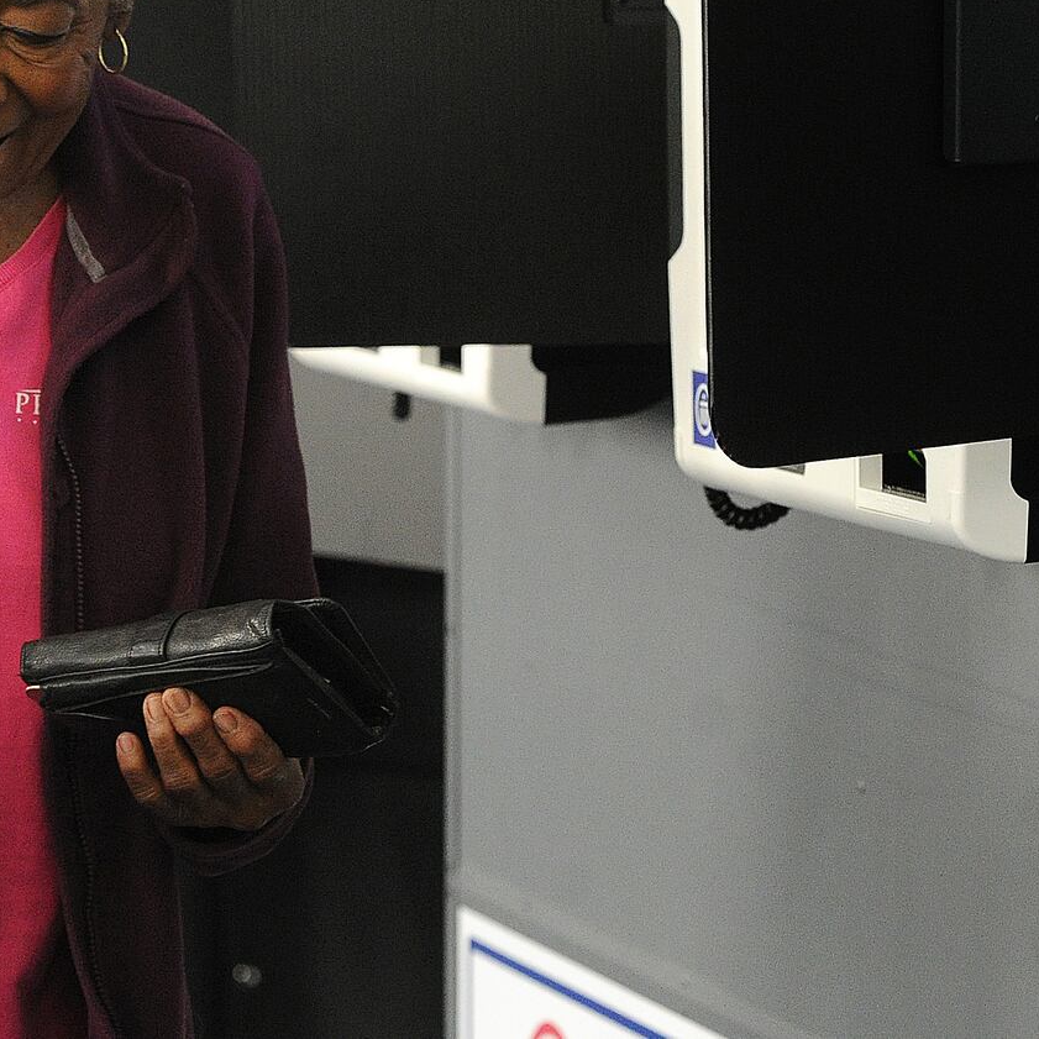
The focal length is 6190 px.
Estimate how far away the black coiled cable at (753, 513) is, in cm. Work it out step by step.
Edge pixels: (704, 494), (787, 515)
True size ~ 5.0 cm
Size in pixels = sqrt((787 - 704)**2 + (515 - 494)**2) = 86 px
Depth = focal length * true size / size in pixels = 6190 * 5.0 / 86 = 359.9 cm
